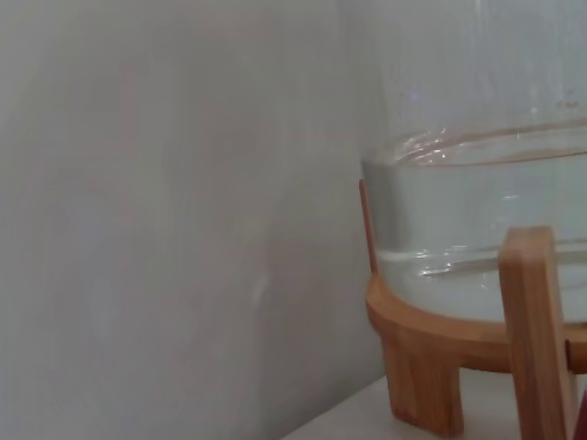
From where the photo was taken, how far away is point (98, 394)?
36.0cm

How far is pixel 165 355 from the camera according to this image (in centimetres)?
38.4

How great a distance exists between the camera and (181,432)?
1.296 ft

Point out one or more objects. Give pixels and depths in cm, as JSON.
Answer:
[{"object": "dispenser", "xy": [512, 149], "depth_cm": 27.3}]

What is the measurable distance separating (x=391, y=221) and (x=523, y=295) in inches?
3.30

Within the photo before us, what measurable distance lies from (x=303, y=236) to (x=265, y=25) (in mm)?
127

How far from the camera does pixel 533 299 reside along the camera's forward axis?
22.9cm

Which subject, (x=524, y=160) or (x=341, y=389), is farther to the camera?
(x=341, y=389)

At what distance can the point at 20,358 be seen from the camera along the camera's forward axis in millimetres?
331

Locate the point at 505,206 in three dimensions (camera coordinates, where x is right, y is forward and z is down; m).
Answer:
(0.077, 0.270, -0.005)

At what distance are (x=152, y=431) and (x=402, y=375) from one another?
141mm

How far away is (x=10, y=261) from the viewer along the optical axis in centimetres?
32.3

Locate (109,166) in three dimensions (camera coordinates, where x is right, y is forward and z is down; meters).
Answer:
(-0.090, 0.352, -0.026)

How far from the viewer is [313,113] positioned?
0.440 m

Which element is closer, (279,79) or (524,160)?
(524,160)

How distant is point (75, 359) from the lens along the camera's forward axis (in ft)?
1.147

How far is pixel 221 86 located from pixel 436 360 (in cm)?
19.2
